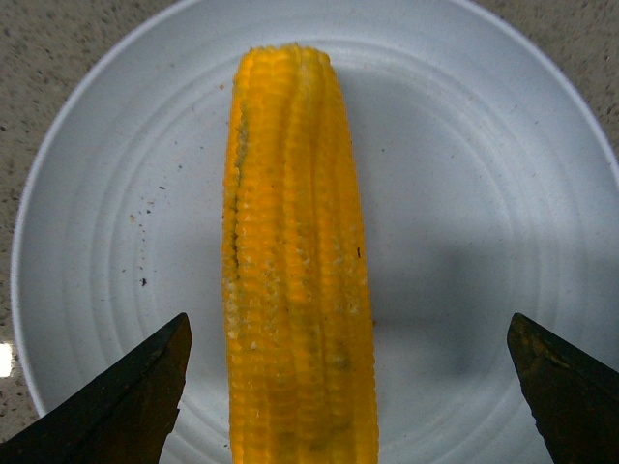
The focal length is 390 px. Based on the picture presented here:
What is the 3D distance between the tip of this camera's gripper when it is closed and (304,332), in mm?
14

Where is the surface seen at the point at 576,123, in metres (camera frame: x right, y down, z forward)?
(0.099, -0.042, 0.141)

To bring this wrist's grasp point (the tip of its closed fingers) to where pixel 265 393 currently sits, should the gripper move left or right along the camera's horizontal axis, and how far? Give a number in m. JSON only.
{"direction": "left", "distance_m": 0.020}

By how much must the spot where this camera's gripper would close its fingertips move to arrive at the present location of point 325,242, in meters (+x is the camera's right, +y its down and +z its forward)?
(-0.003, -0.021, 0.013)

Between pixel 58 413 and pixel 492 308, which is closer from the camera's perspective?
pixel 58 413

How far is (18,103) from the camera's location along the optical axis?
16.5 cm

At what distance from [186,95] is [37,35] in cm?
7.8

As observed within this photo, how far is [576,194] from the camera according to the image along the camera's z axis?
0.147 metres

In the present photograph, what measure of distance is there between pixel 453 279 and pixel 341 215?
6.6 cm

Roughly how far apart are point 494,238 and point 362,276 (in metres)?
0.069

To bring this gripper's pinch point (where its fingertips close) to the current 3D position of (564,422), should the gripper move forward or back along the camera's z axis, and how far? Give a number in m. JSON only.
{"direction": "back", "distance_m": 0.022}

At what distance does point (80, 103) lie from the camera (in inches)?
5.28

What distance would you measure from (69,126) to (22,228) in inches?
1.53

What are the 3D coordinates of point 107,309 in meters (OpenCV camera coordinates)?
(-0.079, 0.029, 0.150)

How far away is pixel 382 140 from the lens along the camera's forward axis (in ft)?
0.518

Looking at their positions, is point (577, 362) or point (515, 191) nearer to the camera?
point (577, 362)

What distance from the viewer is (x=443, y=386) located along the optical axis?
0.153 metres

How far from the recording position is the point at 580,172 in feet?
0.476

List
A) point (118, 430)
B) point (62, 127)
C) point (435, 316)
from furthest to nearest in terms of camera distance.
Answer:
point (435, 316)
point (62, 127)
point (118, 430)

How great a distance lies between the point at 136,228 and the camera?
155mm

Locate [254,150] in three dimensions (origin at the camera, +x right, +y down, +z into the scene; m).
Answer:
(-0.017, -0.026, 0.117)

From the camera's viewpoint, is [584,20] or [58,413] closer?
[58,413]

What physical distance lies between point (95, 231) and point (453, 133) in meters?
0.148

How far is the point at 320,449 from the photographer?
107mm

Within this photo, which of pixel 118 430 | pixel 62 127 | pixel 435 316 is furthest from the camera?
pixel 435 316

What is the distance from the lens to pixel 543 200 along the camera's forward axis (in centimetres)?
15.3

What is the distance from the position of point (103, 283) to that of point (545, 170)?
0.180 meters
